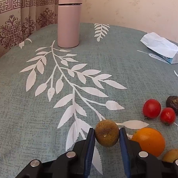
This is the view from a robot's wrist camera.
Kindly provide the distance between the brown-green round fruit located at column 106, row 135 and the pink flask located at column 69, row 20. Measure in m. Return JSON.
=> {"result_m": 0.292}
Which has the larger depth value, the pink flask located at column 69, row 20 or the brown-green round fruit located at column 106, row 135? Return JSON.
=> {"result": "pink flask"}
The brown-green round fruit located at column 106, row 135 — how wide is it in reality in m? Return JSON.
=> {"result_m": 0.023}
